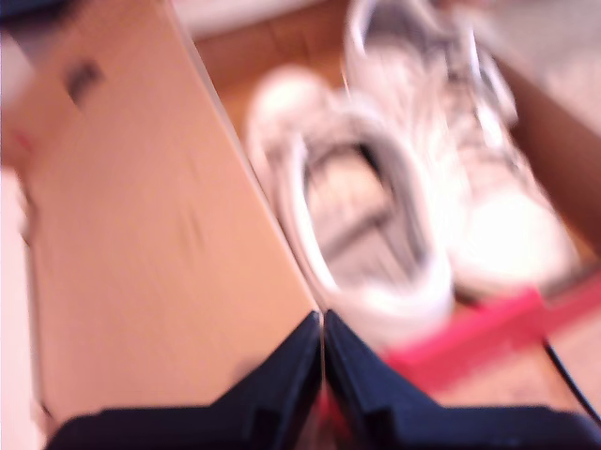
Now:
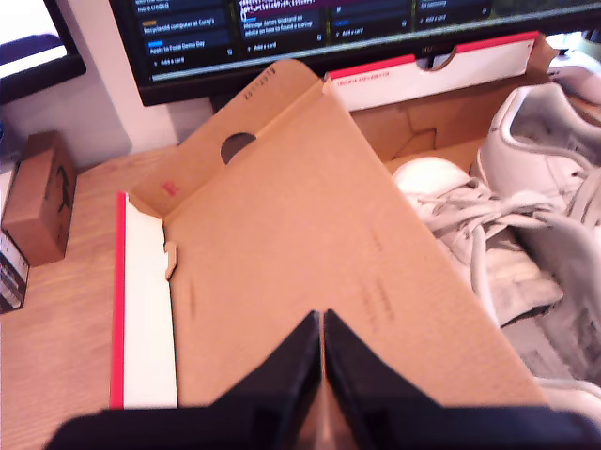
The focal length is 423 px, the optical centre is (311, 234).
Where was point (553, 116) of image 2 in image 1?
[407, 20]
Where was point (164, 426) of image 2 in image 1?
on the gripper
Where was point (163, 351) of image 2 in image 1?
[19, 306]
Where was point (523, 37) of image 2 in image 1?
out of view
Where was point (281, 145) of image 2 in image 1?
[122, 77]
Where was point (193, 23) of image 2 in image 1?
out of view
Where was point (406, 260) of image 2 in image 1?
[220, 188]
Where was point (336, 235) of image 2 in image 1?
[165, 170]
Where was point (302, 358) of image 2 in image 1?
on the gripper
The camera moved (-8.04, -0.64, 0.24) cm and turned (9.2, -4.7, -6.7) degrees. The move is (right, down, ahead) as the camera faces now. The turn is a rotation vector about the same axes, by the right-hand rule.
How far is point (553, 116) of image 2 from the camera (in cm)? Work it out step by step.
Match in image 1: (407, 20)
Lens distortion: small
Without the rotation = (407, 20) rotated by (-9.2, 4.7, 6.7) degrees = (457, 109)
Shift in x = 457 - 553 = -96 px
Pixels from centre = 457 - 311 = 146 px
Depth = (focal length · move right - pixels from centre · move ahead) / shift = (423 · (-8.04) - 146 · 0.24) / (-96) = (-3400.92 - 35.04) / (-96) = -3435.96 / (-96) = 35.8 cm
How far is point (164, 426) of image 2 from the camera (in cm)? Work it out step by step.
Match in image 1: it moves with the camera, so can't triangulate
Depth by eye ≈ 5.5 cm
